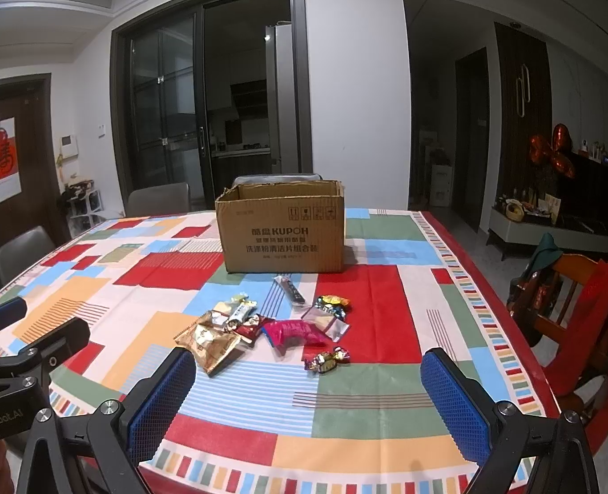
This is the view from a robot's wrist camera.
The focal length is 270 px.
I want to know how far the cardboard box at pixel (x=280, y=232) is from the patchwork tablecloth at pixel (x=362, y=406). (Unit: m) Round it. 0.33
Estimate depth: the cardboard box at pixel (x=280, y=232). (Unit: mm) 493
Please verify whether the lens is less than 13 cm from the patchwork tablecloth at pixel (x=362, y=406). no
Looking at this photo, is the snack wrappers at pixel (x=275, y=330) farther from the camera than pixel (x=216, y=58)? no
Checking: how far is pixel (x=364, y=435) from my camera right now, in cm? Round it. 22
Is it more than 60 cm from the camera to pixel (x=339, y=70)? yes
